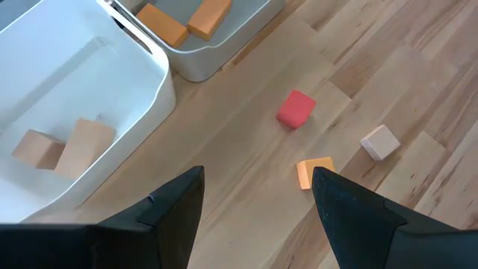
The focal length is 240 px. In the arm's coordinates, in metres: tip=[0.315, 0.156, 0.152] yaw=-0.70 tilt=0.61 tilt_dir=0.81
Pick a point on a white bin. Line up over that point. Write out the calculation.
White bin: pixel (89, 89)
Where the gripper would land: (244, 192)
Offset right in the picture ≈ -0.186 m
Offset up in the picture ≈ 0.120 m
Picture right, in the arm's axes = (cos(yaw), sin(yaw)) = (cos(-0.70), sin(-0.70)) = (0.765, -0.644)
Picture up, in the arm's axes = (-sin(yaw), cos(yaw)) = (0.644, 0.765)
Move = offset right × picture right + offset up × picture up = -0.186 × (0.765, -0.644) + 0.120 × (0.644, 0.765) = (-0.065, 0.212) m
Target = tip + move = (0.315, 0.156) + (-0.065, 0.212) = (0.250, 0.368) m
Length of the move = √((-0.065)² + 0.212²) = 0.222 m
Lined up before moving (within 0.02 m)? 0.222 ≥ 0.02, so no
